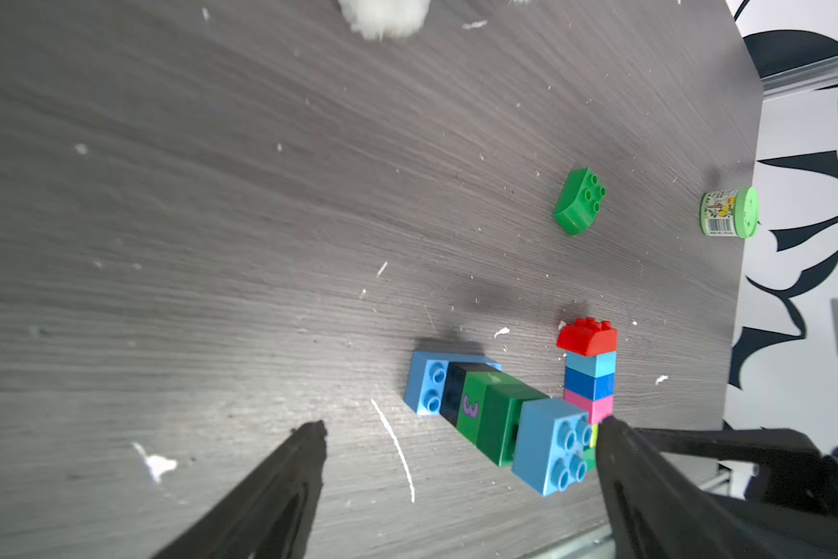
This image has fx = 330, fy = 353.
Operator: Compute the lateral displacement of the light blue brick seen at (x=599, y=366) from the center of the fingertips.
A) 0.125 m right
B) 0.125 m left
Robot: A)
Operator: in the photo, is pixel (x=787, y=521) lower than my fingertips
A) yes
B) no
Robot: A)
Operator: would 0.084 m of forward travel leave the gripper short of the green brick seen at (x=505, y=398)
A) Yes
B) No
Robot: B)
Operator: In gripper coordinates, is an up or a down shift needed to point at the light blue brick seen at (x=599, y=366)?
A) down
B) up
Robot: A)
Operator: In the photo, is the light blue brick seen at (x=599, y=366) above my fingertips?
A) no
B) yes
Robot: B)
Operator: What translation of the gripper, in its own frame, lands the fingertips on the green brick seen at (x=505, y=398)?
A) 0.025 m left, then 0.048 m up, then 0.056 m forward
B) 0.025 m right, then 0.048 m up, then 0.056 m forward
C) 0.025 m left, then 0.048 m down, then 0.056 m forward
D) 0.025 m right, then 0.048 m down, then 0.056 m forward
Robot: D)
